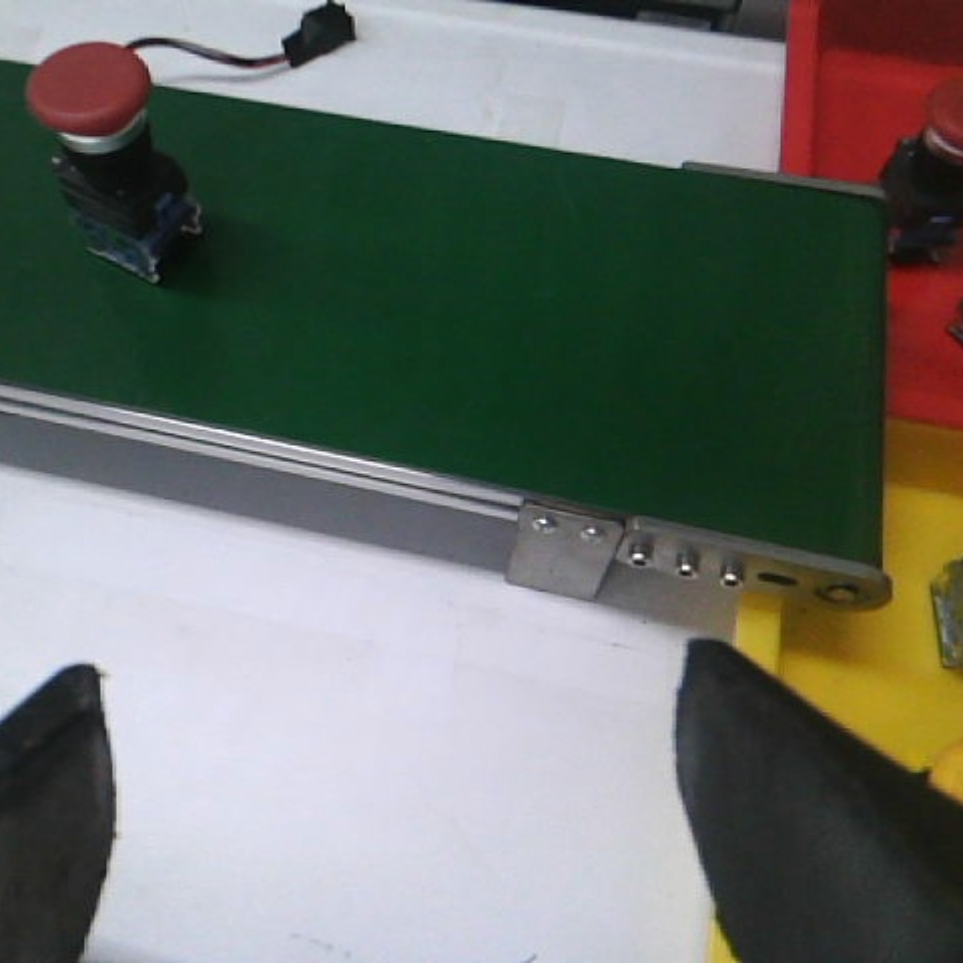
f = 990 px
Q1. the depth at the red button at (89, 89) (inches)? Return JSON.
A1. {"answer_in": 11.7}

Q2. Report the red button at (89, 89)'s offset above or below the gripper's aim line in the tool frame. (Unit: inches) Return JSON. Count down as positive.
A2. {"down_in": -2.7}

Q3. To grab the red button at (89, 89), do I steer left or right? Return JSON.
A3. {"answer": "left"}

